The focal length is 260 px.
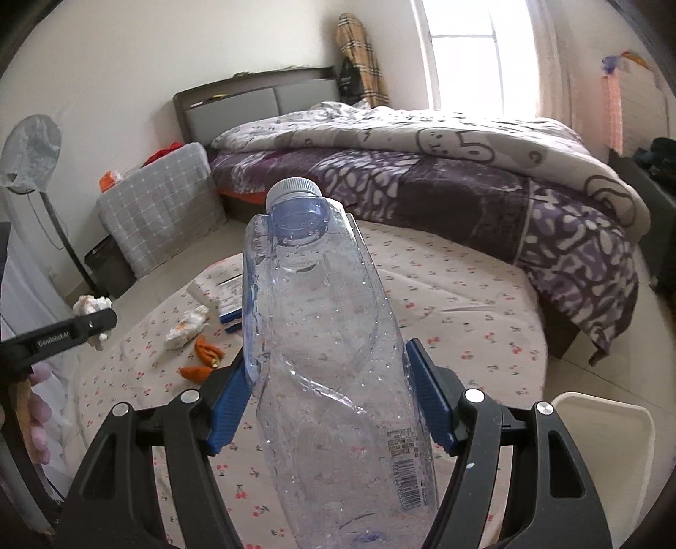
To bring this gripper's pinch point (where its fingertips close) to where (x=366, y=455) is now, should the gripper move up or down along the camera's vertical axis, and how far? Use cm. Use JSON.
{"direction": "down", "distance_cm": 2.4}

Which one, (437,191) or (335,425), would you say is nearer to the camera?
(335,425)

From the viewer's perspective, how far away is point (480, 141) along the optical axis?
46.0cm

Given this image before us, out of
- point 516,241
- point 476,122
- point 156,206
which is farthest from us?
point 156,206

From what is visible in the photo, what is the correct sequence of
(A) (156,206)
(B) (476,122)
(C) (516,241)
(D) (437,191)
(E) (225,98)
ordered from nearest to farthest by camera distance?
(C) (516,241) → (D) (437,191) → (B) (476,122) → (A) (156,206) → (E) (225,98)

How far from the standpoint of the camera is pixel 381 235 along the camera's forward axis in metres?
0.48

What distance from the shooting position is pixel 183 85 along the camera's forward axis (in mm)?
1192

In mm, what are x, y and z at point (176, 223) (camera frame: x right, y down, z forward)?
(-831, -301, 1189)

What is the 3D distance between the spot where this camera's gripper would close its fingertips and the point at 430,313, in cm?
22.5

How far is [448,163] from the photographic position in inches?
20.11

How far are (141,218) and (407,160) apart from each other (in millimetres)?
1242

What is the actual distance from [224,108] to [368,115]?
97.8cm

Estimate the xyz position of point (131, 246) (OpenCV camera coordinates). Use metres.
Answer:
(-1.034, -0.171, 1.040)

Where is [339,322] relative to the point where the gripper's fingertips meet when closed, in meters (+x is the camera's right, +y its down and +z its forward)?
(0.002, -0.020, -0.029)

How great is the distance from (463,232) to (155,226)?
135.5 centimetres

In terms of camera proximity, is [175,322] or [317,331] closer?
[317,331]

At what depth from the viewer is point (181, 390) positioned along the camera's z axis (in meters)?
0.29

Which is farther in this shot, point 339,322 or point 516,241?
point 516,241

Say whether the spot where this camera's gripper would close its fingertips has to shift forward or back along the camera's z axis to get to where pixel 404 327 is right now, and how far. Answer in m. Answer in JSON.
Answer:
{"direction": "forward", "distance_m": 0.184}

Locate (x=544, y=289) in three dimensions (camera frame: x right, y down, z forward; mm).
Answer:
(373, 17, 347)

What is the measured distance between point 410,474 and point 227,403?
68 mm

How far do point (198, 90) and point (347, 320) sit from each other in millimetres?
1945

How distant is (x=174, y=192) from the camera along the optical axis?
3.677 feet

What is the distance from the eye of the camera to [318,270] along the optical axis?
11.2cm

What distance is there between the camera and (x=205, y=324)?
0.38 metres

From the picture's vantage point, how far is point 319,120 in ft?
5.16

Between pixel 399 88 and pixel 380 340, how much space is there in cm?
288.2
